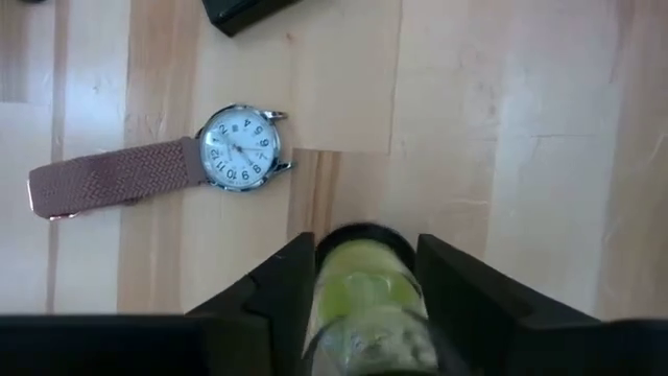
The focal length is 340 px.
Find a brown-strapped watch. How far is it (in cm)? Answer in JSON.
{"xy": [225, 158], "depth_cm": 15.2}
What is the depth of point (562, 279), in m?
0.14
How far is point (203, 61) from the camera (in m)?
0.16
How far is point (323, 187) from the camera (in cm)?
15.3
